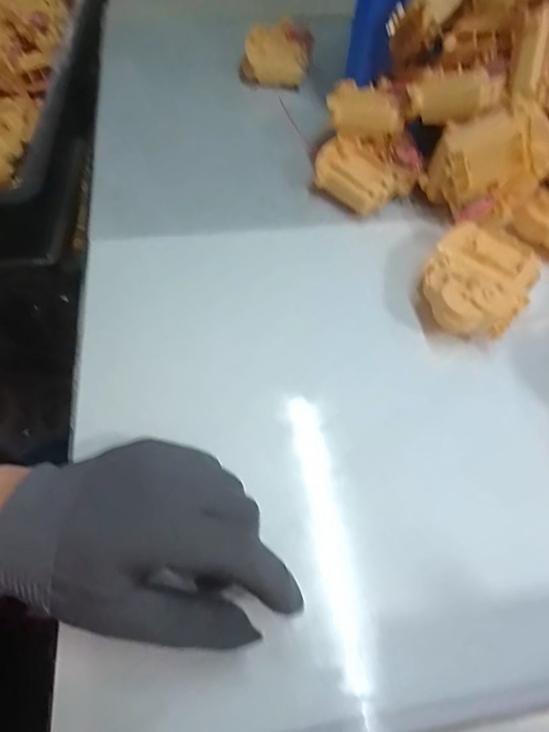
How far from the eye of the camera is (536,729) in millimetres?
151

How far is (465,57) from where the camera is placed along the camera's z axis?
0.379 m

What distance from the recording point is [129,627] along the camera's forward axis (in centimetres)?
19.1

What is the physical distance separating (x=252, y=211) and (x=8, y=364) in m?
0.359

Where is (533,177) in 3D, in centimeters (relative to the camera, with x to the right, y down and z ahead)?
(19.8, -14.4, 34.2)

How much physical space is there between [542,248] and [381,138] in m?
0.163

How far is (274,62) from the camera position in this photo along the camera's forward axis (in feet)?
1.515

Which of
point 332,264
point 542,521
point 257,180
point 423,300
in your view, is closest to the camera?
point 542,521

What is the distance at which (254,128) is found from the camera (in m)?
0.451

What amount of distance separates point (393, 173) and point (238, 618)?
13.72 inches

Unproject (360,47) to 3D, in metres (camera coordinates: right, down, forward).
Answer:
(0.083, -0.308, 0.432)

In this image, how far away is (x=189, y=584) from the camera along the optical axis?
190 mm

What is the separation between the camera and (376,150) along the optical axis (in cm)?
39.0

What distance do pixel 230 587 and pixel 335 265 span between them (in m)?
0.253

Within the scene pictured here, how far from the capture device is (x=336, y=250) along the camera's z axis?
363mm

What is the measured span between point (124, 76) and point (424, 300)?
391 mm

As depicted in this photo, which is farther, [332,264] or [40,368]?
[40,368]

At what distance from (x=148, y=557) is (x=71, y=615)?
0.142ft

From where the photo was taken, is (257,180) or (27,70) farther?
(27,70)

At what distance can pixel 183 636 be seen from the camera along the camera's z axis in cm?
19.3

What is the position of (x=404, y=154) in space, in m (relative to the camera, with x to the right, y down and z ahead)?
(0.111, -0.180, 0.380)

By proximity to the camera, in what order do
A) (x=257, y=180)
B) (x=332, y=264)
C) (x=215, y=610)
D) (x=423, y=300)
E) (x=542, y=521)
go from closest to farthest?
(x=215, y=610)
(x=542, y=521)
(x=423, y=300)
(x=332, y=264)
(x=257, y=180)
